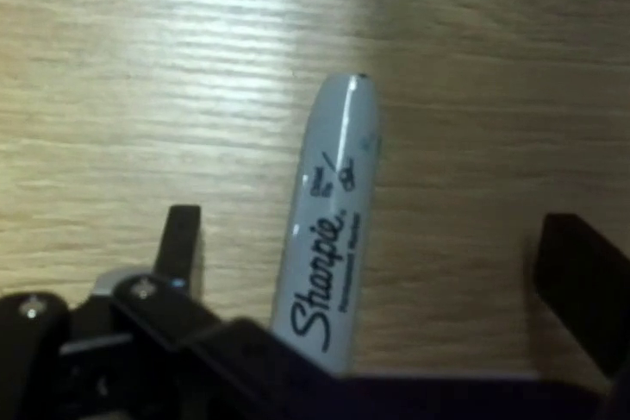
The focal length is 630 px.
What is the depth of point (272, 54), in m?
0.17
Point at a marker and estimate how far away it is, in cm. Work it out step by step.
Position in the image: (315, 306)
Edge pixels: (289, 216), (367, 226)
Apparent size = sqrt((367 - 289)**2 + (226 - 216)**2) = 79 px
True size ~ 2.0 cm
Depth = focal length * true size / apparent size = 630 * 2.0 / 79 = 15.9 cm
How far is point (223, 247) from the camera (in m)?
0.17
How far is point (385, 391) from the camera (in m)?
0.09
